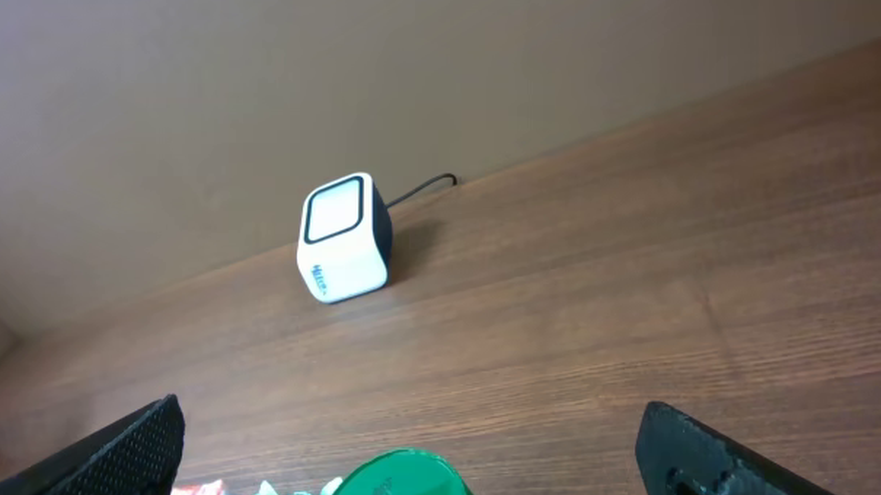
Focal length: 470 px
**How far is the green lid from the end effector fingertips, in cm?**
11.0

